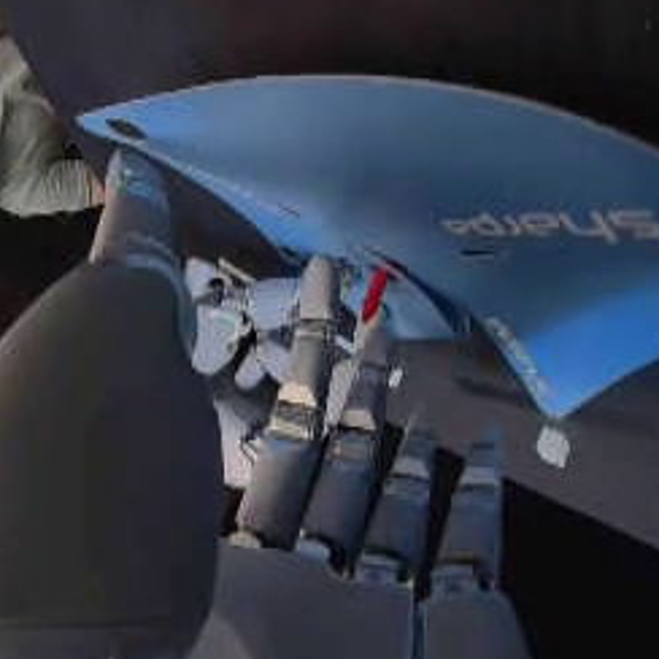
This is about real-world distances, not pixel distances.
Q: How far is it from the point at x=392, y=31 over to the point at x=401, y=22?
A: About 0.4 cm apart.
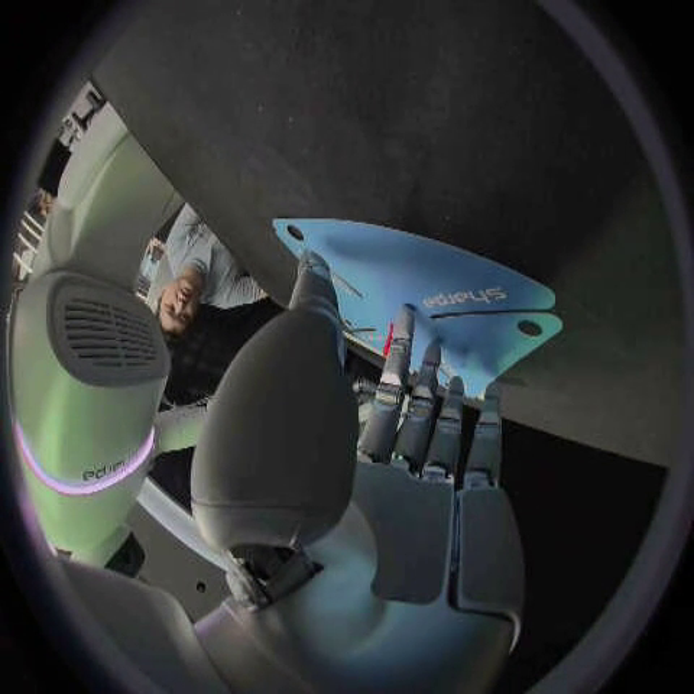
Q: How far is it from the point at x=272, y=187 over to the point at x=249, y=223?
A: About 8.3 cm apart.
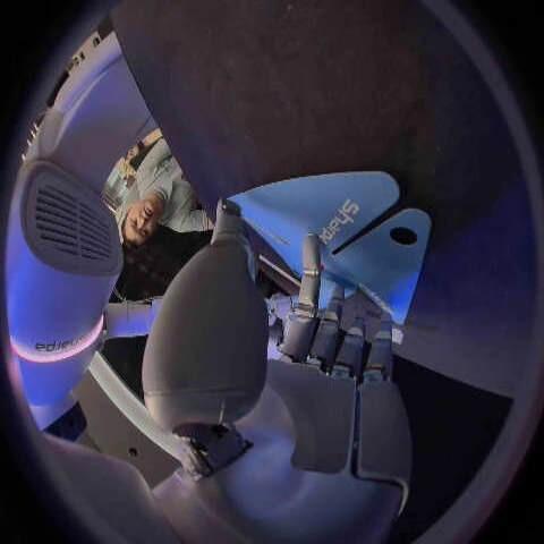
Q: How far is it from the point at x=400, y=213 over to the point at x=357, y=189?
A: About 2.6 cm apart.
